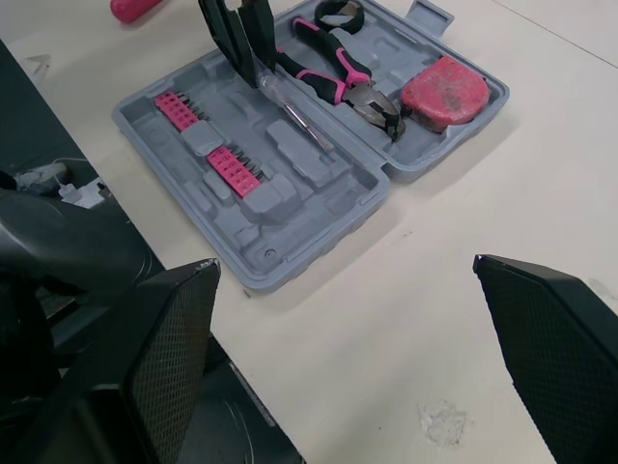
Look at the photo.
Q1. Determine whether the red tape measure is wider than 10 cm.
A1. no

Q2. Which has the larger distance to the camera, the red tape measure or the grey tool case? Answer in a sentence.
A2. Of the red tape measure and the grey tool case, the one with the larger depth is the red tape measure.

